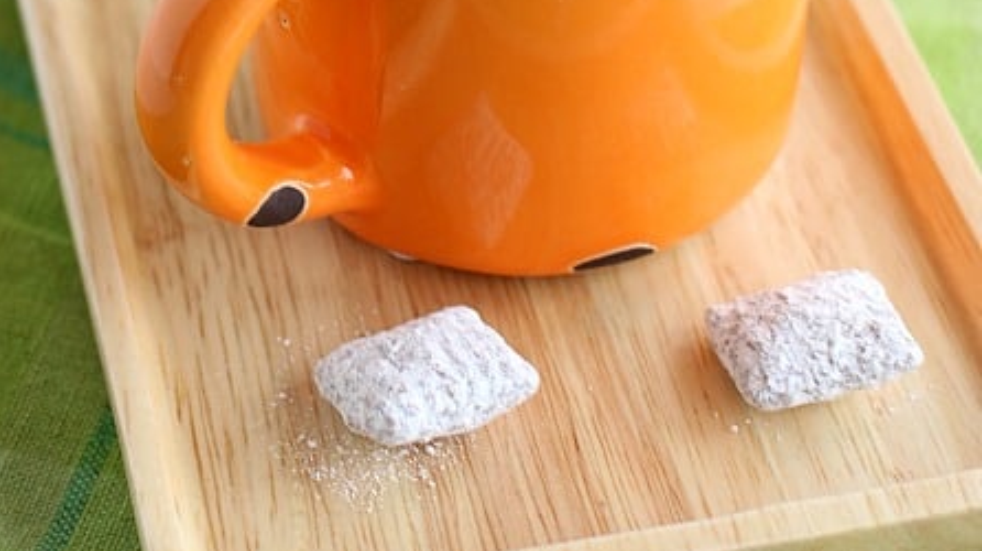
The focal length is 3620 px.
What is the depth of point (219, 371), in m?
0.43
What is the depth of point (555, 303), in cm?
44.2
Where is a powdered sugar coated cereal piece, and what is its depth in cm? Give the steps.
Location: (426, 377)
Edge pixels: (318, 389), (531, 366)
Size in the image = sqrt((531 - 318)**2 + (389 - 366)**2) = 214 px
Real size ~ 2.5 cm
Depth = focal length * real size / size in the image = 3620 * 2.5 / 214 = 42.3 cm
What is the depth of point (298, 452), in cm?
42.4
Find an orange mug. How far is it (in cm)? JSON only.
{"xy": [494, 16], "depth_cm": 41.4}
